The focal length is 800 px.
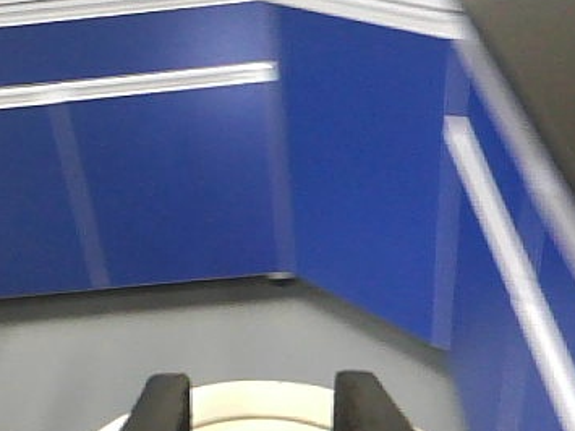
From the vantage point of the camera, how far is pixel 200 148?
1510 mm

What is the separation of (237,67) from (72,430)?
0.73 meters

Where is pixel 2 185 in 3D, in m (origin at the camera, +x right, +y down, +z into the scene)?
(-0.558, -0.059, 1.552)

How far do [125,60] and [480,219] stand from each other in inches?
27.68

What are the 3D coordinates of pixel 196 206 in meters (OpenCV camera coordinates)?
(-0.181, -0.018, 1.585)

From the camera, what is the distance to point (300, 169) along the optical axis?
1.49m

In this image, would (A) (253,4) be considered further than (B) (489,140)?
Yes

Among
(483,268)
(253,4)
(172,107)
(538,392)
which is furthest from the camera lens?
(172,107)

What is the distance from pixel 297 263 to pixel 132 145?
0.42 meters

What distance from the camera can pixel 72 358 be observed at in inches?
63.81

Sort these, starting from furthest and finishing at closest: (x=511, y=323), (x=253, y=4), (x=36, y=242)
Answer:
(x=36, y=242) → (x=253, y=4) → (x=511, y=323)

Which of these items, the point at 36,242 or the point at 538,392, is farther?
the point at 36,242

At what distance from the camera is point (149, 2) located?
4.441 feet

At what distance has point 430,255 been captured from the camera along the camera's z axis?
4.387 feet

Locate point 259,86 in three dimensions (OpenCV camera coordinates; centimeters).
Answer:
(-5.0, -23.2, 144.2)

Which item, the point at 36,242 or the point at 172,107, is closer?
the point at 172,107

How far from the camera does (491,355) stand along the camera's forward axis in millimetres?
1041

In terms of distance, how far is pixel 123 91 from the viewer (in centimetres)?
144.3

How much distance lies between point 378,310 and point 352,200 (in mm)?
236

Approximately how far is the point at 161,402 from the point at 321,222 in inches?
55.72

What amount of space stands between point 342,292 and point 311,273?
0.09m

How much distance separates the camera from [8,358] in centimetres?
163.9

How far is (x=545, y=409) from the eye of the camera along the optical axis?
2.606 feet
